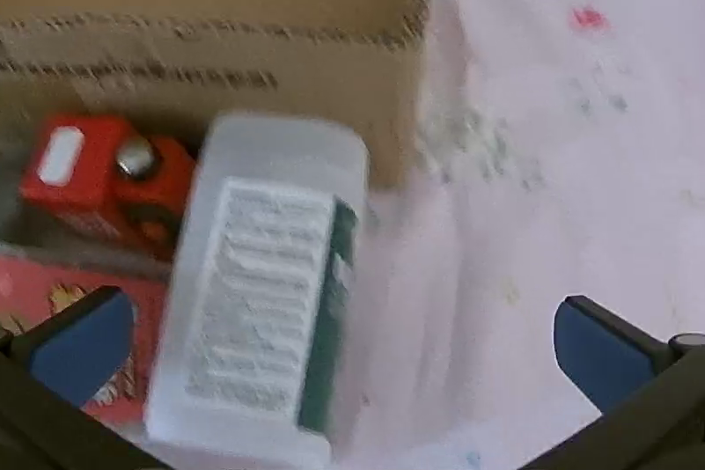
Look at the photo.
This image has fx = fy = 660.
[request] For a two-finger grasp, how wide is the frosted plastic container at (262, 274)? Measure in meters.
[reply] 0.040 m
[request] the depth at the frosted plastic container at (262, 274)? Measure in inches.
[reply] 5.6 in
